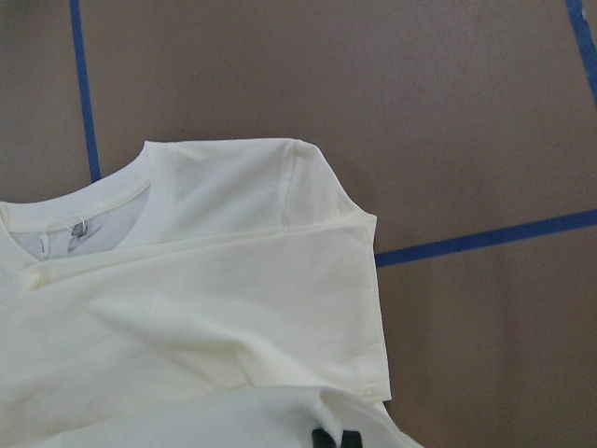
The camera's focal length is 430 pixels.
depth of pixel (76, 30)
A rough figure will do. 40 cm
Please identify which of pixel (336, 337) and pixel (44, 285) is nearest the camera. Pixel (336, 337)
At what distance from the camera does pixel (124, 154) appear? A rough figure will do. 38 cm
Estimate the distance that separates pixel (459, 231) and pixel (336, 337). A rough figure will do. 12 cm
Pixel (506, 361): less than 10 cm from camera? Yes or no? No
